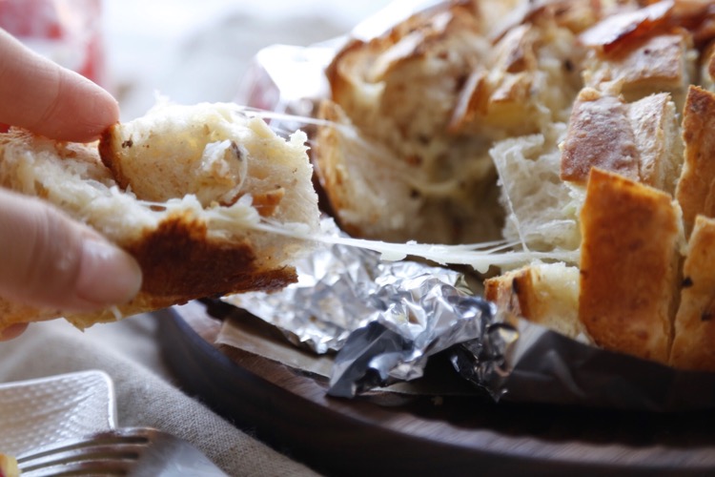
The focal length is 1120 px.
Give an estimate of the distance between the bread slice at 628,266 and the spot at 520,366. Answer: 4.5 centimetres
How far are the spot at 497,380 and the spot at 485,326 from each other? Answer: 1.7 centimetres
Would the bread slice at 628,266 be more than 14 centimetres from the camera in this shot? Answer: Yes
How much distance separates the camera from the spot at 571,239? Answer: 38.8 centimetres
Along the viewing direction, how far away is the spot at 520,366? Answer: 34.9 centimetres
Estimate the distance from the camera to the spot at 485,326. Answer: 35.9 centimetres
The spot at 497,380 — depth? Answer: 35.4 centimetres
